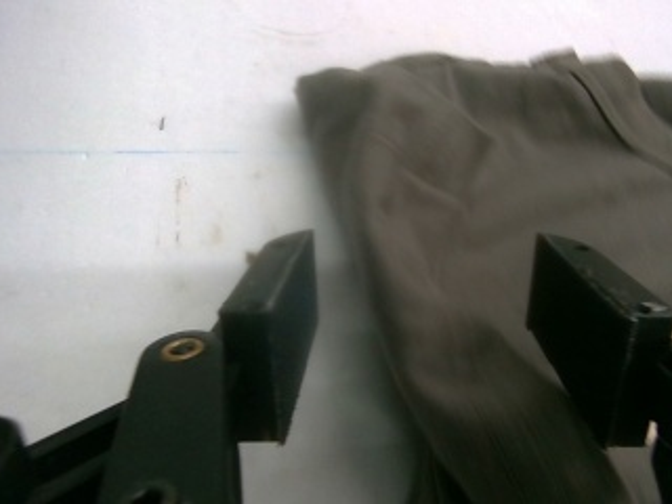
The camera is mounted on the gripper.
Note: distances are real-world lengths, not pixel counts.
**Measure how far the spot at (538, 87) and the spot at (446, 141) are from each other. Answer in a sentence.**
It comes to 53 millimeters.

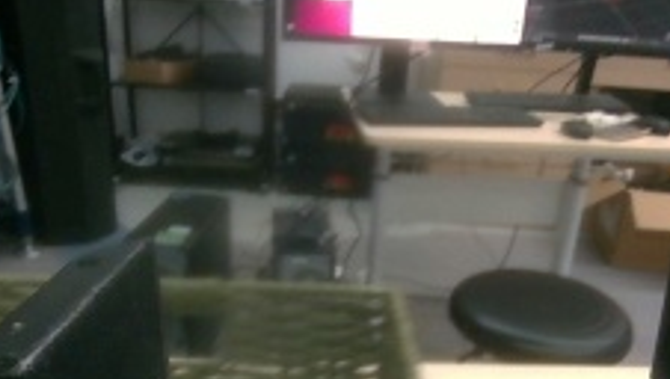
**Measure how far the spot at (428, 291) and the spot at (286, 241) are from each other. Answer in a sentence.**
It comes to 702 millimeters.

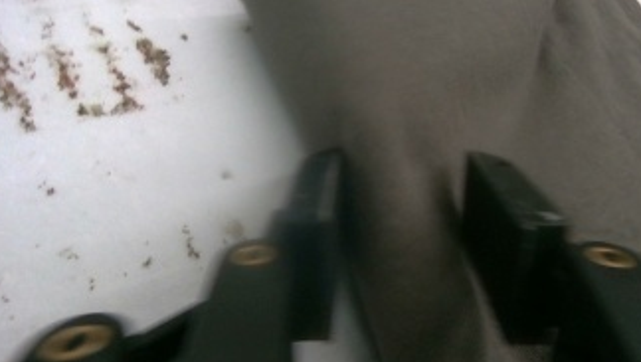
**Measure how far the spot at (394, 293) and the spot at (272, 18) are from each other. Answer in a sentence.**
It comes to 70 millimeters.

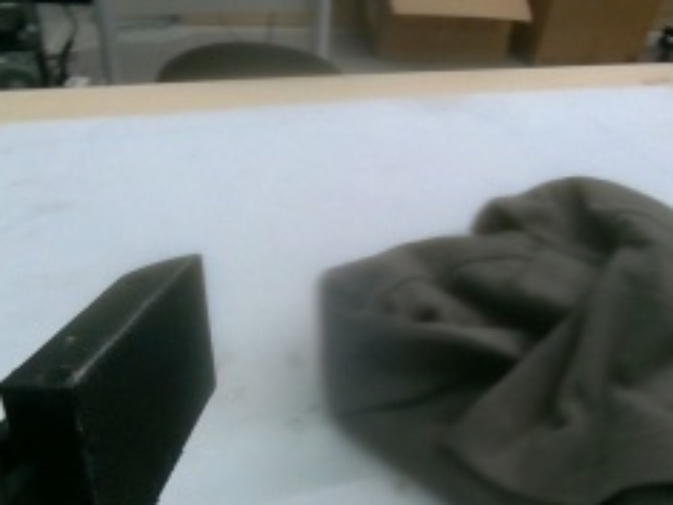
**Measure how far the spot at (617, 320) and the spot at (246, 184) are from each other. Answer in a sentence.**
It comes to 203 millimeters.

